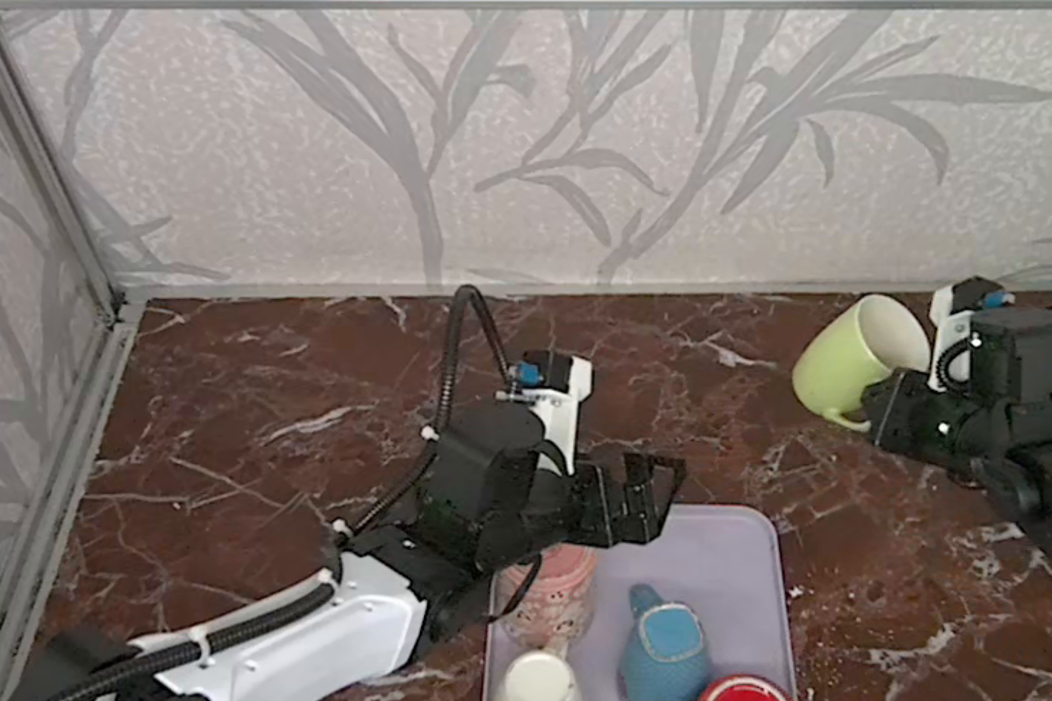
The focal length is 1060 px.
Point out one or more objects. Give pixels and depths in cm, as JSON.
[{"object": "blue mug", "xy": [666, 660], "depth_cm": 83.6}]
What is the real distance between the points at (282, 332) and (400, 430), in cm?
20.4
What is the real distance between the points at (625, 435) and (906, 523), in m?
0.293
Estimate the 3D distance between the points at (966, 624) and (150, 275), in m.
0.978
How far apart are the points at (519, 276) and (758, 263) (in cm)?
28.6
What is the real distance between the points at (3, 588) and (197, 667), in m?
0.678
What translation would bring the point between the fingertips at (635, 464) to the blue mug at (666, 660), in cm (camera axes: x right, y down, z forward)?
2.2, 15.2, -3.0
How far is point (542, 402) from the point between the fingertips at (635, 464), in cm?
12.4
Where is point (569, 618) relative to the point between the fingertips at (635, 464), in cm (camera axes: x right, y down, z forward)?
-5.4, 13.6, 4.7
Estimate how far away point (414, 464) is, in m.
0.695
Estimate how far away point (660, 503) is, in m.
0.798
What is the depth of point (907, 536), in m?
1.038
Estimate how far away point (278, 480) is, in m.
1.078
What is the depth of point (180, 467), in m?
1.086
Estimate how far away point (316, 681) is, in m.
0.567
